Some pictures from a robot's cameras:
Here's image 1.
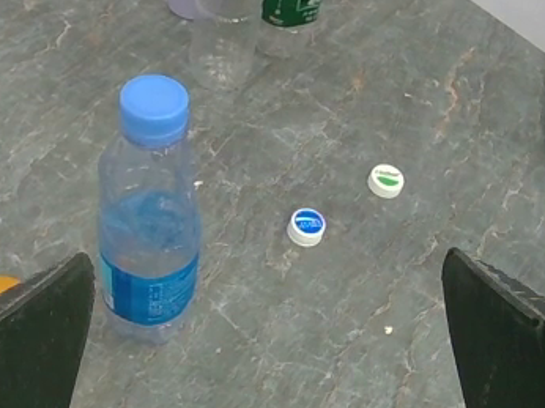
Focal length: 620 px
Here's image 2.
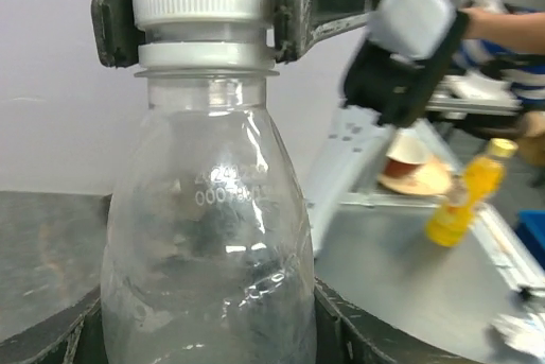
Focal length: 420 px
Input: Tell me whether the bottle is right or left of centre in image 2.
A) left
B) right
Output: B
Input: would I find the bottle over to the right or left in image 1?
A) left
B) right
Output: A
